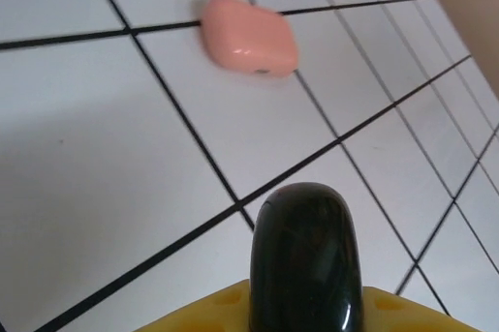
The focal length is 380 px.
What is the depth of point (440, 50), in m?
0.473
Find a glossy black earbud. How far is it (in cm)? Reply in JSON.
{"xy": [305, 313], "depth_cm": 6.0}
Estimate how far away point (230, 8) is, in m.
0.212
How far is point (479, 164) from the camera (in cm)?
41.1
